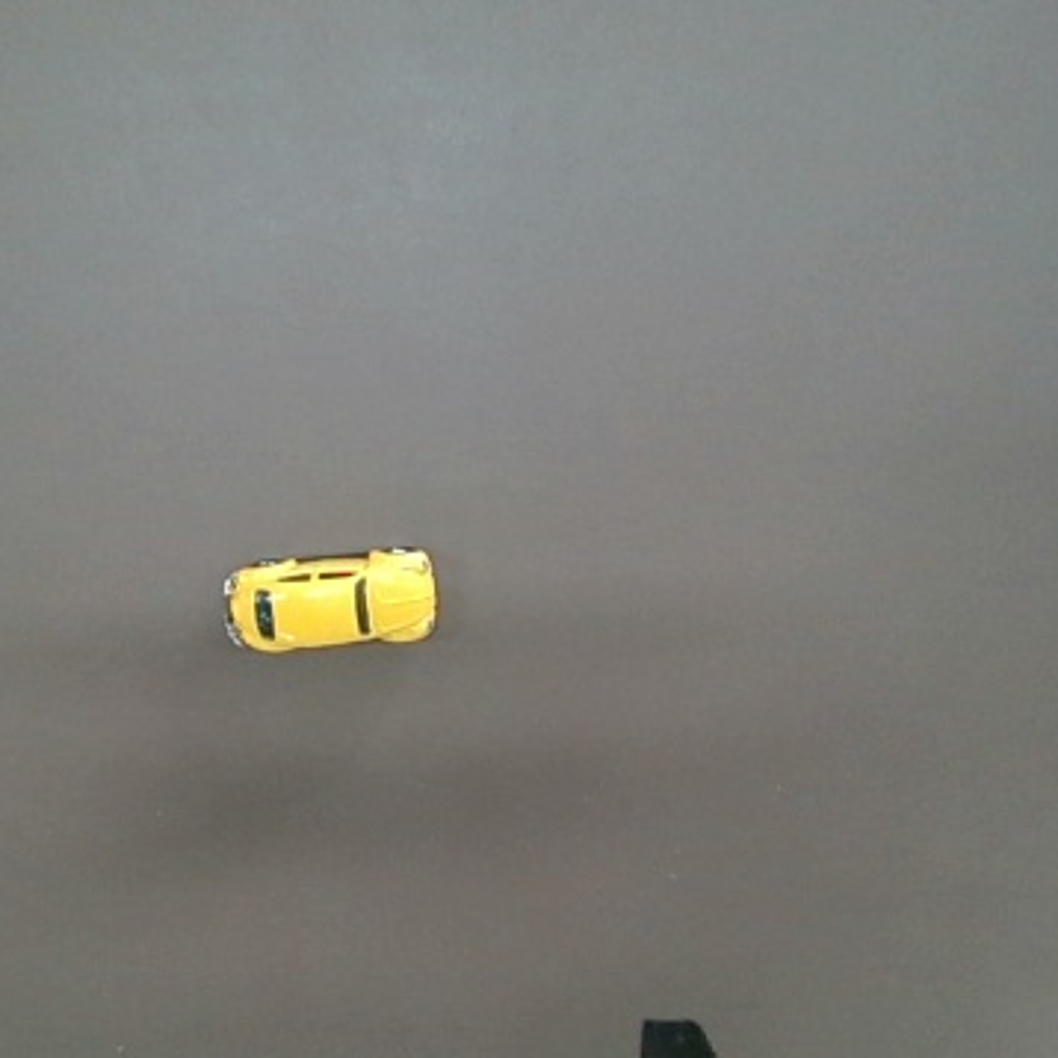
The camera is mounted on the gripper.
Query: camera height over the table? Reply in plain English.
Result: The lens's height over the table is 59.7 centimetres.
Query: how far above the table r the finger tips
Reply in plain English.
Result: To bring its tips level with the table, the hand must descend 45.1 centimetres.
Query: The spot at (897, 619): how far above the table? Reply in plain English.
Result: The spot at (897, 619) is 0.0 centimetres above the table.
